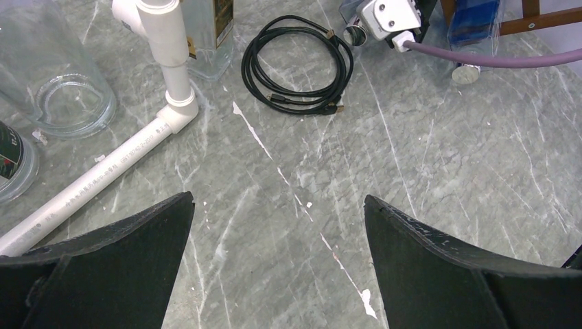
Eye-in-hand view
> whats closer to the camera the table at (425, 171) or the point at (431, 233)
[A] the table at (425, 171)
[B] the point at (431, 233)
[B] the point at (431, 233)
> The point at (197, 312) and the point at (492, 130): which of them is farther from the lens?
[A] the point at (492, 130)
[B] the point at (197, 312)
[A] the point at (492, 130)
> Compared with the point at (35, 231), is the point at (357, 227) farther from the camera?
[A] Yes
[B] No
[A] Yes
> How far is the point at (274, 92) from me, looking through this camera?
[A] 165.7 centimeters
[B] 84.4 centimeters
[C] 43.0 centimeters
[C] 43.0 centimeters
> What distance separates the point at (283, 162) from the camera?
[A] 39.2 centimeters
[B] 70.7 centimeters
[A] 39.2 centimeters
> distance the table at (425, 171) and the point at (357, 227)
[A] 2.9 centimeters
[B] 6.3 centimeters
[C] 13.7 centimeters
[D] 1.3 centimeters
[C] 13.7 centimeters
